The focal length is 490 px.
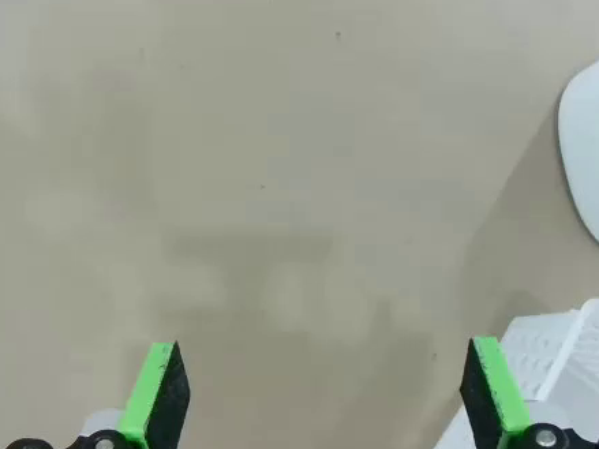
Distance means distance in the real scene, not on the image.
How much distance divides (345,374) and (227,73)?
0.558 feet

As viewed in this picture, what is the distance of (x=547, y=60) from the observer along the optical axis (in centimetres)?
28.4

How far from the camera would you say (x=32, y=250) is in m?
0.23

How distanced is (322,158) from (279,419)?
13.7 centimetres

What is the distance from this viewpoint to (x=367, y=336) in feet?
0.82

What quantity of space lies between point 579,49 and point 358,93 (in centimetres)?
16.9

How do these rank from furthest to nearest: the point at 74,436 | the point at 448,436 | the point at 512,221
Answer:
1. the point at 512,221
2. the point at 448,436
3. the point at 74,436

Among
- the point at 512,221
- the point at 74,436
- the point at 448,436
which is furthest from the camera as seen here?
the point at 512,221

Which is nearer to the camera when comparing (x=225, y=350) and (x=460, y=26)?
(x=225, y=350)

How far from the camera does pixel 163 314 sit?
0.24 meters

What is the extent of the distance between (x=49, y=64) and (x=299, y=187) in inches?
6.19

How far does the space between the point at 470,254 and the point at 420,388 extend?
78mm

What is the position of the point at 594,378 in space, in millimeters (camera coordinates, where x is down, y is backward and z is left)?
(94, -252, -176)

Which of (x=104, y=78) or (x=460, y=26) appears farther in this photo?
(x=460, y=26)

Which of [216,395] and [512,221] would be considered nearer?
[216,395]

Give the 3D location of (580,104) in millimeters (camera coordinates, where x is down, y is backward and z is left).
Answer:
(-71, -254, -165)

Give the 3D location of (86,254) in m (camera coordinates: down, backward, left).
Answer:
(0.015, -0.237, 0.108)

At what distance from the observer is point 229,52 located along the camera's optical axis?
10.13 inches

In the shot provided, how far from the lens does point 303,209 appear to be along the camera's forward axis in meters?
0.25

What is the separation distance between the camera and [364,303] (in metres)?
0.25

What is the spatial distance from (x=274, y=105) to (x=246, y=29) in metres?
0.05

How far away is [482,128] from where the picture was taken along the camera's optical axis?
10.68 inches

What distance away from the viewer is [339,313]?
0.819ft
